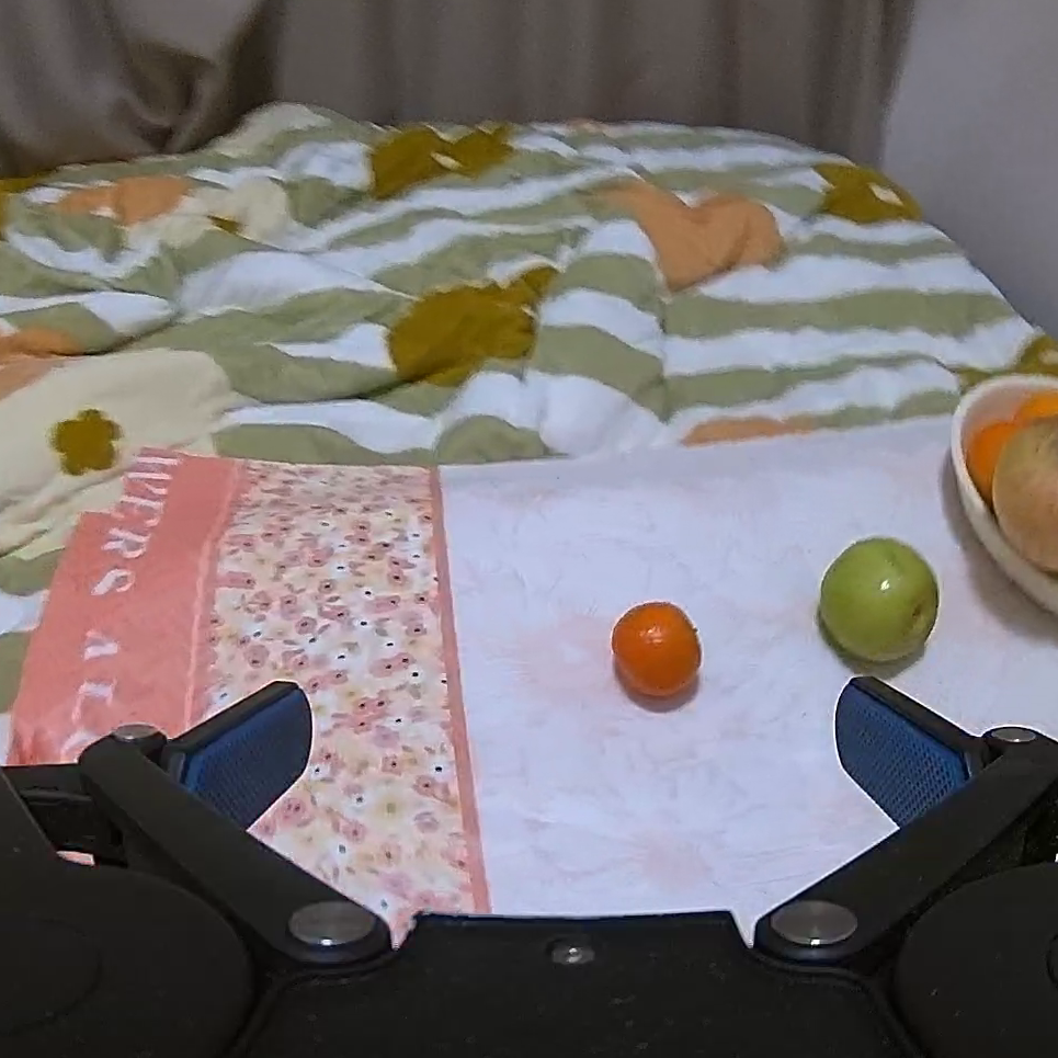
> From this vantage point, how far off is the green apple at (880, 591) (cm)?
31.8
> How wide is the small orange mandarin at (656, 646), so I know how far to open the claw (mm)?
34
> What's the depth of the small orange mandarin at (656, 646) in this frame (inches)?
12.2
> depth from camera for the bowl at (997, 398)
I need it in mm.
438
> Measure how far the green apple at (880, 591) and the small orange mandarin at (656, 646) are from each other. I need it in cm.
9.6
